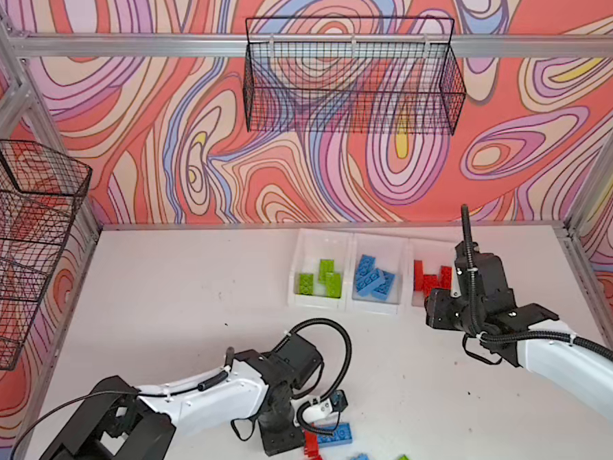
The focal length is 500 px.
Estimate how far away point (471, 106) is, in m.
1.051
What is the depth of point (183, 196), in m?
1.216
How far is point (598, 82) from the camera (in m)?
1.015
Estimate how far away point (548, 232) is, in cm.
125.0
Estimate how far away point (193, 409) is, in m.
0.523
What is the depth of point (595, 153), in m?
1.145
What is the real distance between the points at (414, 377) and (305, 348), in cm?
32.5
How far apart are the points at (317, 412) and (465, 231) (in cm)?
37.2
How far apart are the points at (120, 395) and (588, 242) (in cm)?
117.0
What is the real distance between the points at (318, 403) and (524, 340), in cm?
33.5
